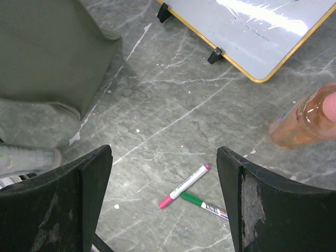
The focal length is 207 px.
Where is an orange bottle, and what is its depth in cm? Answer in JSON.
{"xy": [302, 123], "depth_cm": 22.3}
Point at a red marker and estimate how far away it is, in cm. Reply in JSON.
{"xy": [184, 186], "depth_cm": 38.3}
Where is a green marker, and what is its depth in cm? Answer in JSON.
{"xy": [206, 205], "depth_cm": 37.0}
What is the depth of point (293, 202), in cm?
6.1
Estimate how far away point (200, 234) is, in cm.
37.5
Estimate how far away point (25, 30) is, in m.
0.283
